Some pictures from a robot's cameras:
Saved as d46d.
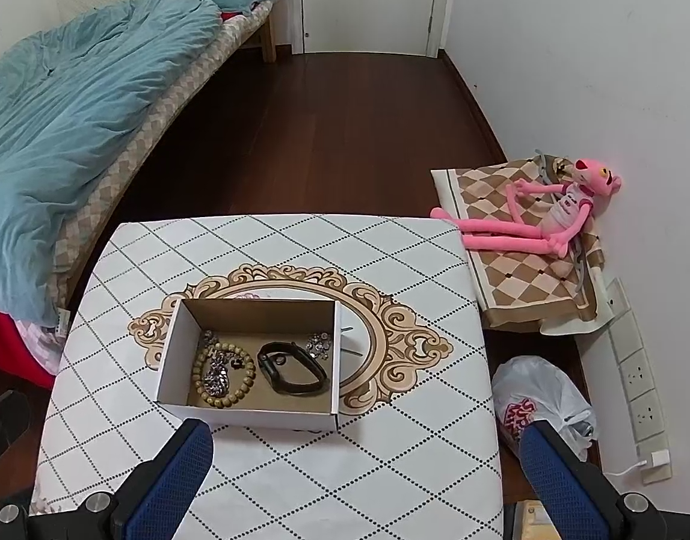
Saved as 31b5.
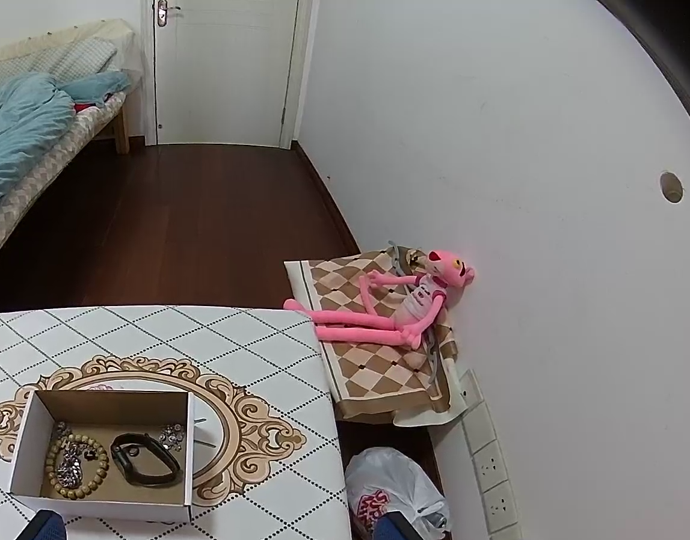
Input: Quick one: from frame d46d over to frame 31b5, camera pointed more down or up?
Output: up
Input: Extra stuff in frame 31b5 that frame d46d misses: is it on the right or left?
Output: right
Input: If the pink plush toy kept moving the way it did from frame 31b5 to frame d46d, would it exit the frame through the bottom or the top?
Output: the top
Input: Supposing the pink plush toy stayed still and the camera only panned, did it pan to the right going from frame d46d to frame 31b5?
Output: yes
